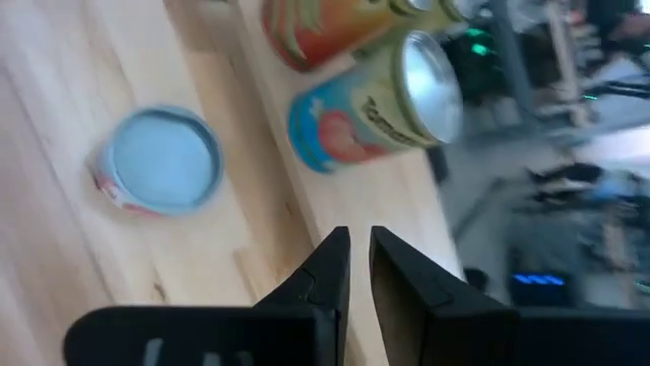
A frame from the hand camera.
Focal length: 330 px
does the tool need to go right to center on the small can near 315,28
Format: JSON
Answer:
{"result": false}
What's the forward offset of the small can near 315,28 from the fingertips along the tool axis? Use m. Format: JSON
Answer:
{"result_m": 0.141}
